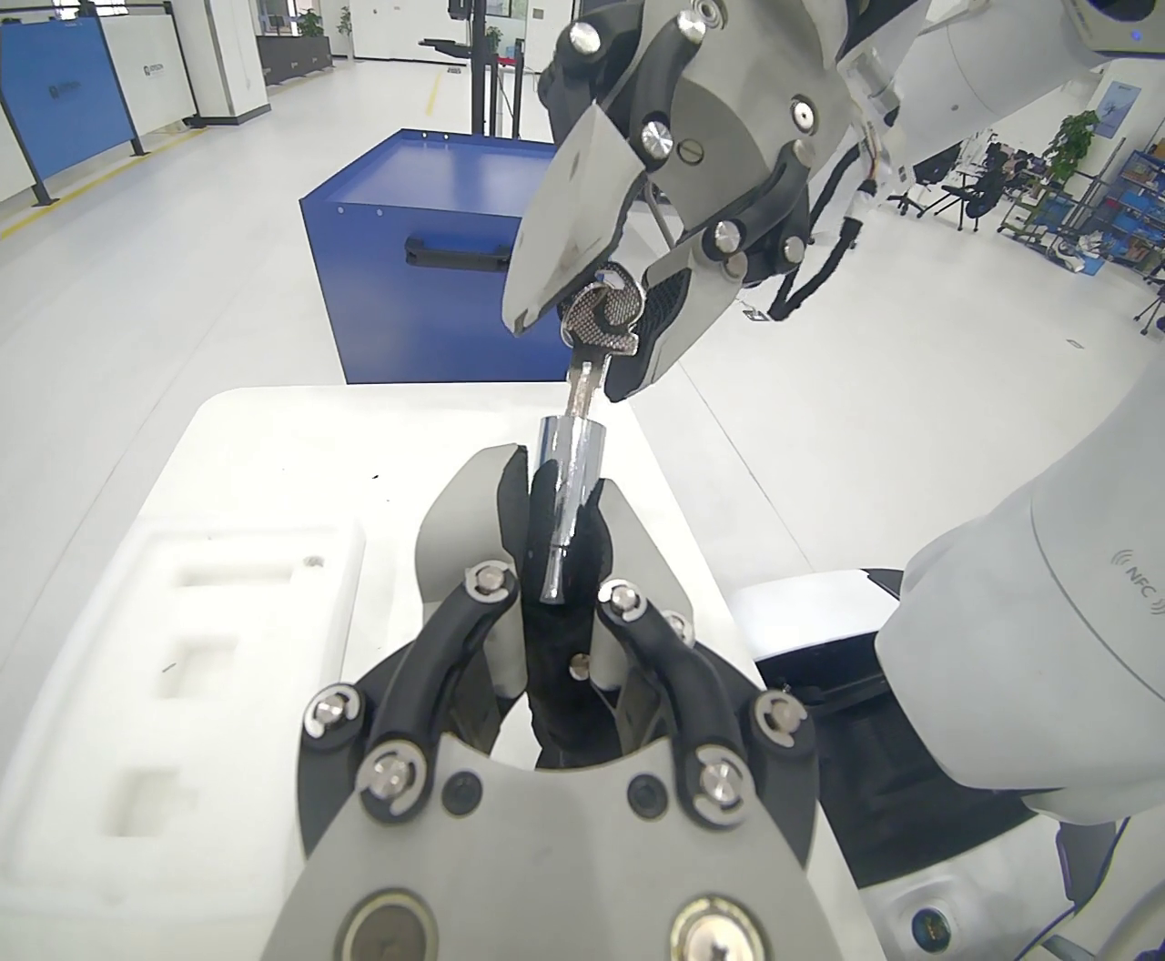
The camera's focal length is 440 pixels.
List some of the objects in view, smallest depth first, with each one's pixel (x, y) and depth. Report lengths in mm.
- white foam tray: [147, 809]; 252 mm
- blue metal cabinet: [410, 242]; 568 mm
- white partition panel: [145, 51]; 3346 mm
- green potted plant: [309, 22]; 4912 mm

